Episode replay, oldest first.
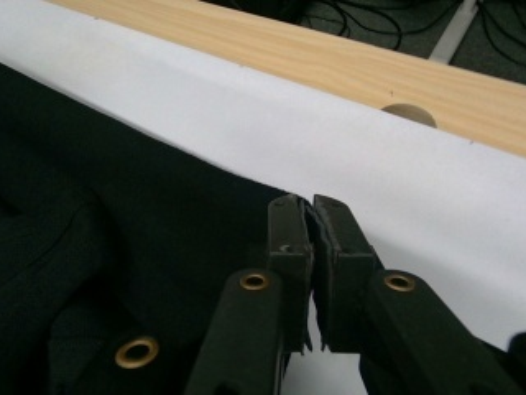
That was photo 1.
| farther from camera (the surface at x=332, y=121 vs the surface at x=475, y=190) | The surface at x=332, y=121 |
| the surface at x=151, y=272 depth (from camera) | 17.7 centimetres |
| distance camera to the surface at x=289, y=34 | 37.4 centimetres |
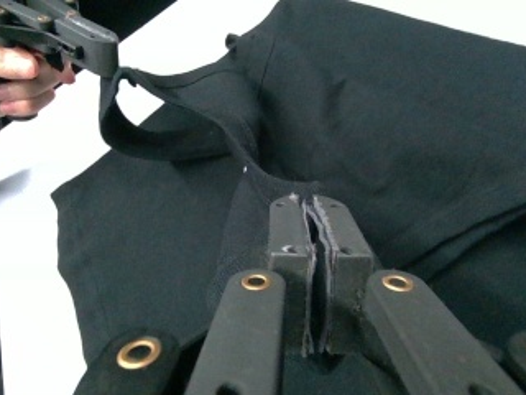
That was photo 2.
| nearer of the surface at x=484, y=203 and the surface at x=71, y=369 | The surface at x=484, y=203 |
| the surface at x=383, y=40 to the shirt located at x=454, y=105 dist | 9.0 centimetres |
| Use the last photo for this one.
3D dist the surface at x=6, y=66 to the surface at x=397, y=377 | 28.2 centimetres |
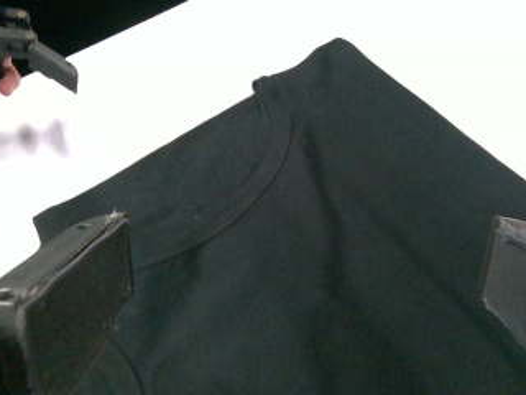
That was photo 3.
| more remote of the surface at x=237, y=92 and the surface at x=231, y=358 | The surface at x=237, y=92 |
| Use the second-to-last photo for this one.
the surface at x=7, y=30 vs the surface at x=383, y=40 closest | The surface at x=7, y=30 |
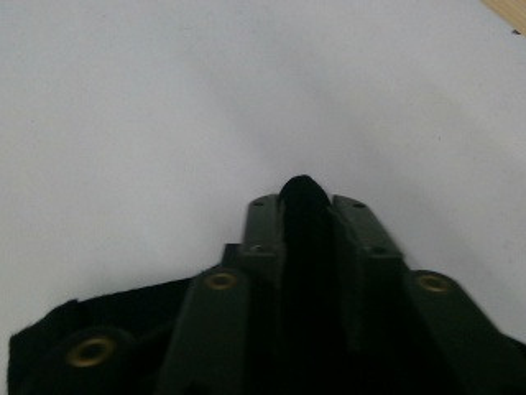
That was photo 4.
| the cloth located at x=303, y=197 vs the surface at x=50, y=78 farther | The surface at x=50, y=78 |
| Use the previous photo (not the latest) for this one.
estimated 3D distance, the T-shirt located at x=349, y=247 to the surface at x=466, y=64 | 20.5 centimetres |
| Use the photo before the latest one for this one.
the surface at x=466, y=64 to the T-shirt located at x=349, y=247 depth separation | 7.3 centimetres |
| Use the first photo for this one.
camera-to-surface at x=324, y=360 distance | 18.7 centimetres |
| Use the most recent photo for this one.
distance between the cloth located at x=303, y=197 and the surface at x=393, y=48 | 8.8 centimetres |
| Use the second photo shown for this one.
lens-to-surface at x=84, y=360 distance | 21.7 centimetres |
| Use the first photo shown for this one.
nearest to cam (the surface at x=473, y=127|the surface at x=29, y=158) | The surface at x=29, y=158 |
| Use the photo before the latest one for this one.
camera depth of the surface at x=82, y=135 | 34.6 centimetres |
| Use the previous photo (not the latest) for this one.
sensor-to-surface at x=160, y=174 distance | 30.0 centimetres |
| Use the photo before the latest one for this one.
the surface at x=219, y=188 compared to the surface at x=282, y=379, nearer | The surface at x=282, y=379 |
